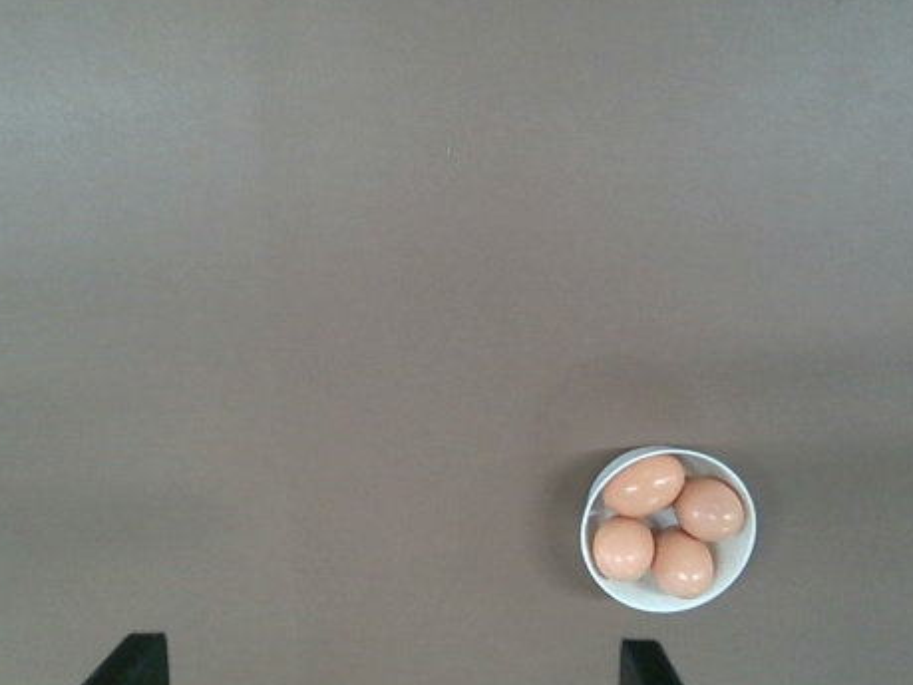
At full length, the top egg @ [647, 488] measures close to 5.8 centimetres.
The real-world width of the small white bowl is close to 11.7 centimetres.
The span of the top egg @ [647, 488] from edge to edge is 3.5 centimetres.
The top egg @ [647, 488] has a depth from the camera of 51.7 centimetres.
